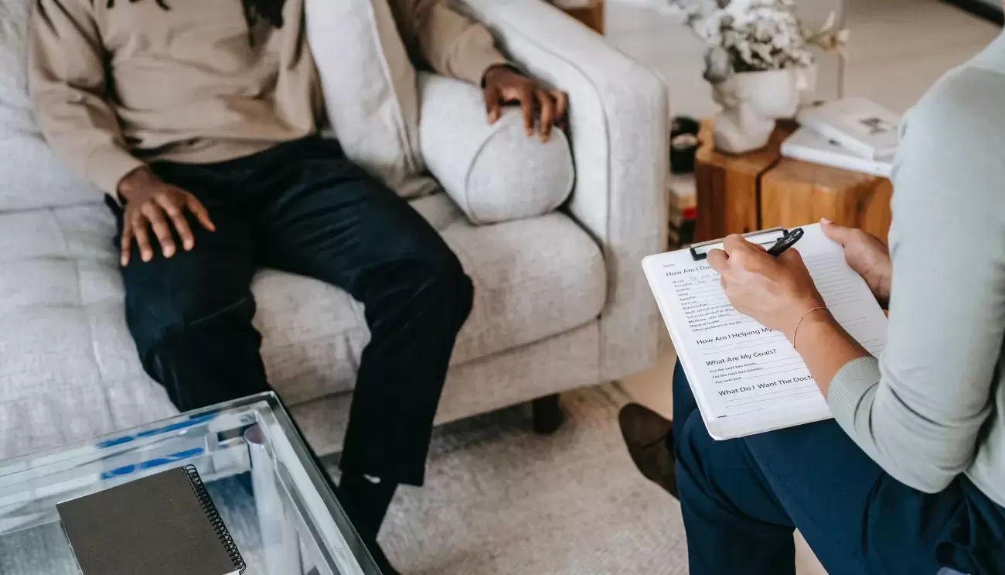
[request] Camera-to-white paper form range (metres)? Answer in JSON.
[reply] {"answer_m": 1.59}
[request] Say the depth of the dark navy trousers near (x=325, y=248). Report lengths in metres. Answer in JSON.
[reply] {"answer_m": 2.02}
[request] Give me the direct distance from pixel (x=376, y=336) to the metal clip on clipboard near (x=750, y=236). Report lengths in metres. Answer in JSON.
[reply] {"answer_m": 0.51}
